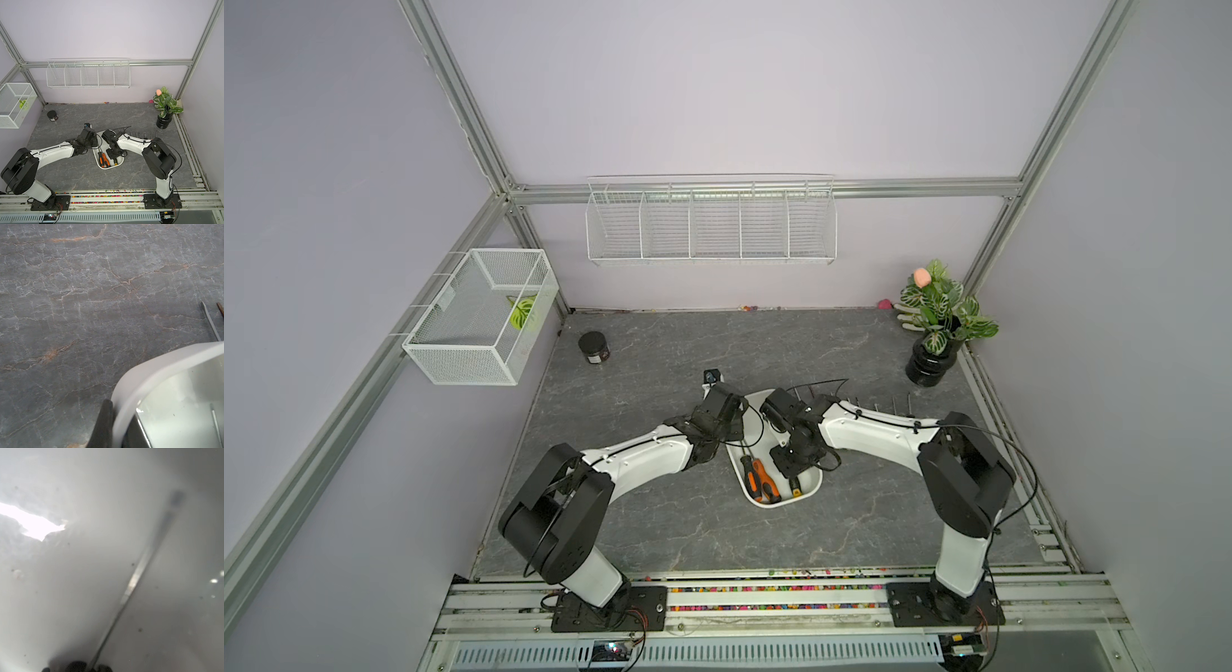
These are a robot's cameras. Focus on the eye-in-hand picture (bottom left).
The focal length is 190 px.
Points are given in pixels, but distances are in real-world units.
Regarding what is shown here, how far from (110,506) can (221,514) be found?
0.037 meters

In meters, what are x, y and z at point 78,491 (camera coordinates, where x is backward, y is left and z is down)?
(-0.061, 0.011, -0.021)

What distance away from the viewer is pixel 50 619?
8.1cm

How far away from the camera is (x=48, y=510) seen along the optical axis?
62 mm

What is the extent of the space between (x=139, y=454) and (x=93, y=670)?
85 millimetres

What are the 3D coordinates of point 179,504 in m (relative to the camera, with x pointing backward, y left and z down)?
(-0.069, -0.021, -0.017)

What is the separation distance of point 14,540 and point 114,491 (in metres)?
0.039

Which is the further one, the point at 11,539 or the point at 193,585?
the point at 193,585

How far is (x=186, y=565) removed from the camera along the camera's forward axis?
3.15 inches

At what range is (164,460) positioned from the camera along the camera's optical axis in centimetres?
6.3

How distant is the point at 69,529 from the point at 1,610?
4.7 centimetres

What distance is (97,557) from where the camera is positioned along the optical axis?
0.072 metres

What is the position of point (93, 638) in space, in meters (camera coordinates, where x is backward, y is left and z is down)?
(-0.089, 0.009, 0.036)

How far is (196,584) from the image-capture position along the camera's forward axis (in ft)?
0.276

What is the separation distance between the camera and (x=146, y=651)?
99mm

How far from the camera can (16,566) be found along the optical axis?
0.224 feet

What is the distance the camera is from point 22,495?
5.9 centimetres

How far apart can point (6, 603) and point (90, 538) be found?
0.046 metres

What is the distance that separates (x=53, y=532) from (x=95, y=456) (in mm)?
26

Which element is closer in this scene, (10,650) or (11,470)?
(11,470)

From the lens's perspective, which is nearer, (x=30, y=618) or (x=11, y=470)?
(x=11, y=470)
